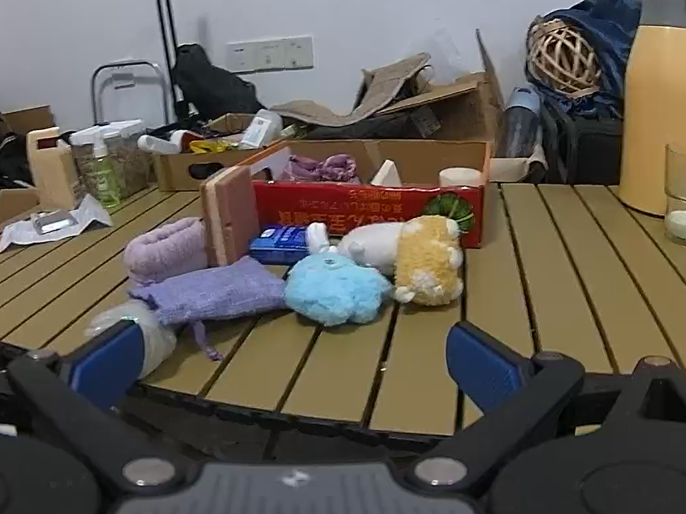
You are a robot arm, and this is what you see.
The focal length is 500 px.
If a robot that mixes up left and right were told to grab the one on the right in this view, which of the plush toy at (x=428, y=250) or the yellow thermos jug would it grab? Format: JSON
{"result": "the plush toy"}
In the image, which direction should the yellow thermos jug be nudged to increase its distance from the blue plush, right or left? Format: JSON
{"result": "right"}
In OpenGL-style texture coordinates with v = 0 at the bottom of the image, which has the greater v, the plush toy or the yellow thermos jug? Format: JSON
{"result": "the yellow thermos jug"}
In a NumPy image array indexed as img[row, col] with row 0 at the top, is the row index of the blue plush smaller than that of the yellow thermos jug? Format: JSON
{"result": "no"}
